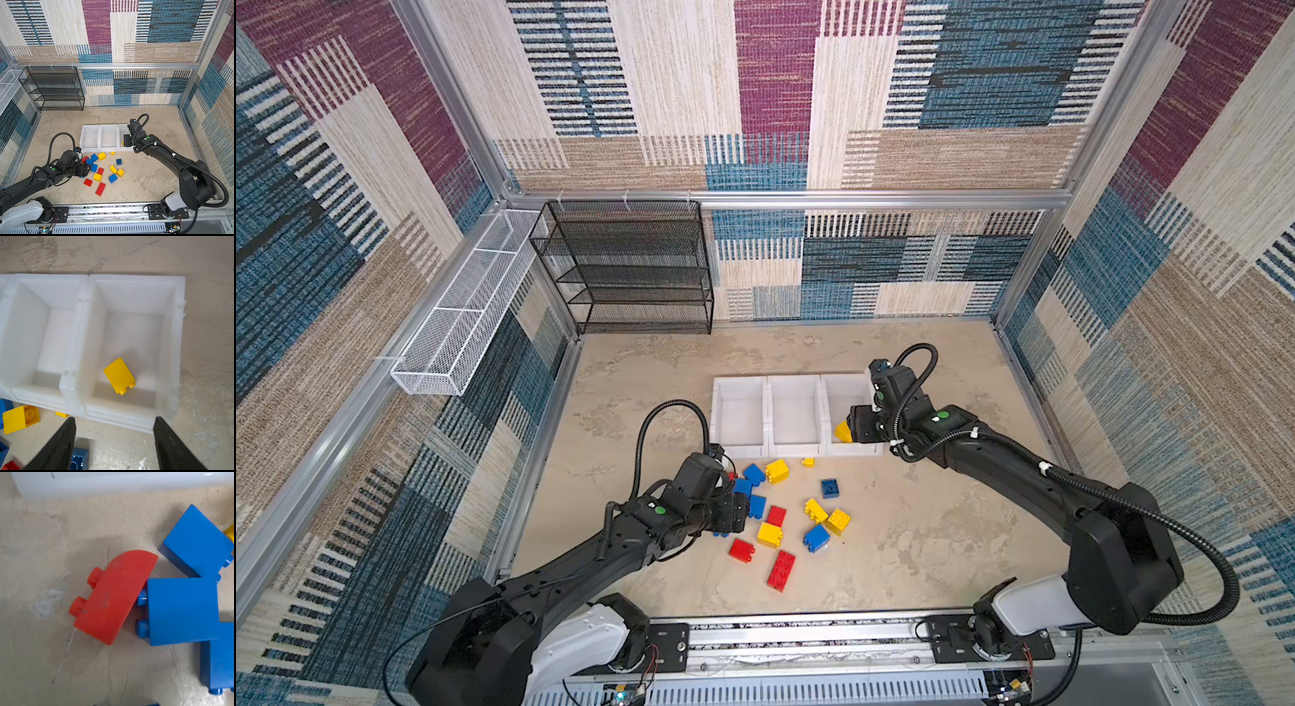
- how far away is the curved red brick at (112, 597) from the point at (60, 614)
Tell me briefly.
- My estimate is 4.3cm.
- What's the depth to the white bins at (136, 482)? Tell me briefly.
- Depth: 11.9cm.
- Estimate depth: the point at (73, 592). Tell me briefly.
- That's 14.0cm.
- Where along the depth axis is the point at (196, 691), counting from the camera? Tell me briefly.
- 13.2cm from the camera.
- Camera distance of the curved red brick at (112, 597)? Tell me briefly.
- I'd estimate 10.8cm.
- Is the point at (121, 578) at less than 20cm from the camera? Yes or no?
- Yes
